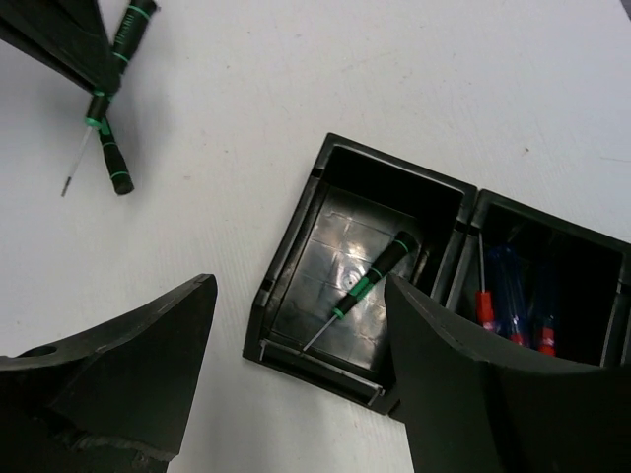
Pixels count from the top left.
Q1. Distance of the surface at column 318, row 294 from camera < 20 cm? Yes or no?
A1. no

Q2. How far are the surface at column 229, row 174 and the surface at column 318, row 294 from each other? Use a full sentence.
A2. The segment joining the surface at column 229, row 174 and the surface at column 318, row 294 has a length of 14.1 cm.

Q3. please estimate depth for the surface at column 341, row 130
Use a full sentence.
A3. By my estimate, the surface at column 341, row 130 is 37.9 cm from the camera.

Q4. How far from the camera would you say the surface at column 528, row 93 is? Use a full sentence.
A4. In this image, the depth of the surface at column 528, row 93 is roughly 39.1 cm.

